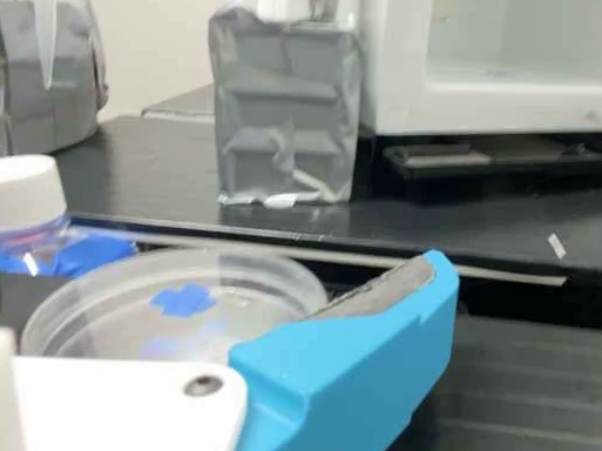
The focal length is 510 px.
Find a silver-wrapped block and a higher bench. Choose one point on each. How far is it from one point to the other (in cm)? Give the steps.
Silver-wrapped block: pixel (289, 112), depth ≈ 32.2 cm
Higher bench: pixel (460, 222), depth ≈ 32.7 cm
Difference across the image ≈ 12.9 cm
Depth difference = 32.7 - 32.2 = 0.5 cm
Distance = √(difference across the image² + depth difference²) = √(12.9² + 0.5²) = 12.9 cm
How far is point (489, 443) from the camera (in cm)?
15.4
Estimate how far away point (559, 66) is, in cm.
60.9
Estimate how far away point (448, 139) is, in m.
0.412
